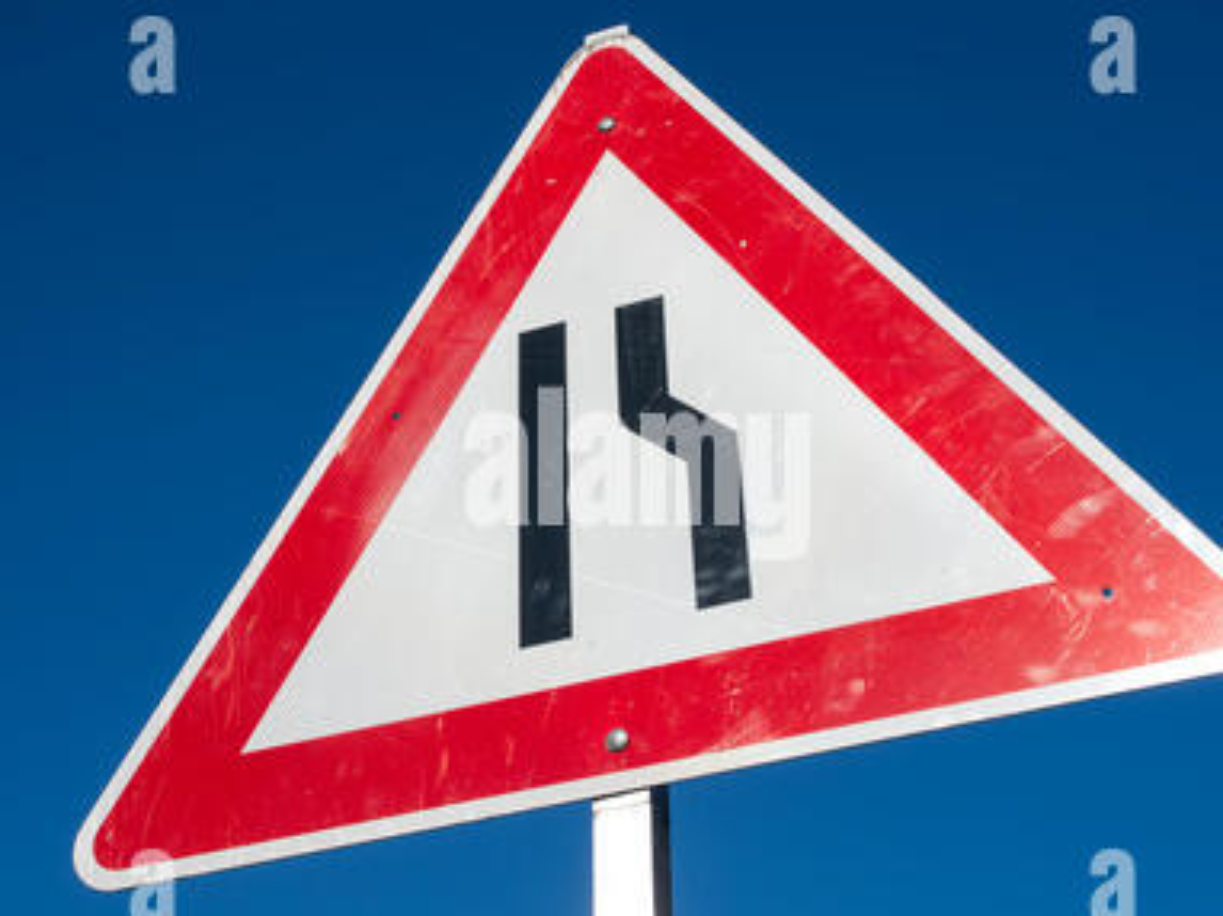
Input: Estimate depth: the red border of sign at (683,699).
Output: Roughly 1.83 m
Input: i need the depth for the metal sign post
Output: Roughly 1.76 m
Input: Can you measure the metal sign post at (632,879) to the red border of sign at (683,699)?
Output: Roughly 0.15 m
